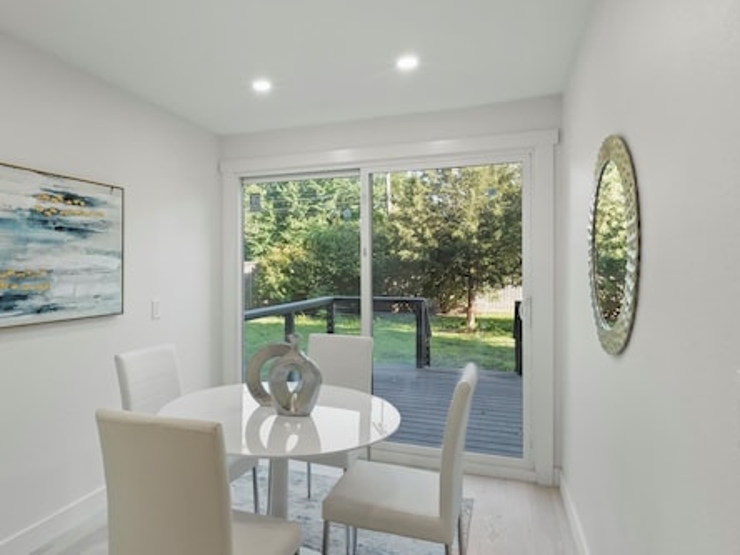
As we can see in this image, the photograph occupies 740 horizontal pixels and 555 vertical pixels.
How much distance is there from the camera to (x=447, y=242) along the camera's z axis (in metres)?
3.70

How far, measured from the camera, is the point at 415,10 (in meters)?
2.21

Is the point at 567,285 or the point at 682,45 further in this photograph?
the point at 567,285

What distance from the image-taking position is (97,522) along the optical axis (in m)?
2.68

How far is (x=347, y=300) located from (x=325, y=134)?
1.24 metres

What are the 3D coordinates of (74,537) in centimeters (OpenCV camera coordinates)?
(-150, 132, 249)

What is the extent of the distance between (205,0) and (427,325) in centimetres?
251

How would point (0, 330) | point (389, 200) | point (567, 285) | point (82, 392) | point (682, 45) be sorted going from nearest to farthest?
point (682, 45), point (0, 330), point (82, 392), point (567, 285), point (389, 200)

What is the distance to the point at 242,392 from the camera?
2549 millimetres

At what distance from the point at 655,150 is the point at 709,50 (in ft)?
1.18

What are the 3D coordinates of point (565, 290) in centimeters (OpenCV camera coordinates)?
(115, 8, 330)

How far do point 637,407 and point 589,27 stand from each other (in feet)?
5.37

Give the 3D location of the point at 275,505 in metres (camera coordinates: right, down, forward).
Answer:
(-0.43, 1.02, 2.31)

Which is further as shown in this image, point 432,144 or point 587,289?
point 432,144

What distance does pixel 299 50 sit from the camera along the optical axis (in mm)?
2547

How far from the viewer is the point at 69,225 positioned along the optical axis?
2515 millimetres

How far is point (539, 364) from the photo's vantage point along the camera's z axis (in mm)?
3519

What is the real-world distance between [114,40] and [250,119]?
136cm

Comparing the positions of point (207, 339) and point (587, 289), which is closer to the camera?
point (587, 289)

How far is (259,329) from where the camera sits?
164 inches

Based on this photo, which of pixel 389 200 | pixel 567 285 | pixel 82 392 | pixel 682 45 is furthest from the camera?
pixel 389 200

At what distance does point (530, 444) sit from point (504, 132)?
2034 millimetres

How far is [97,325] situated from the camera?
9.06 ft
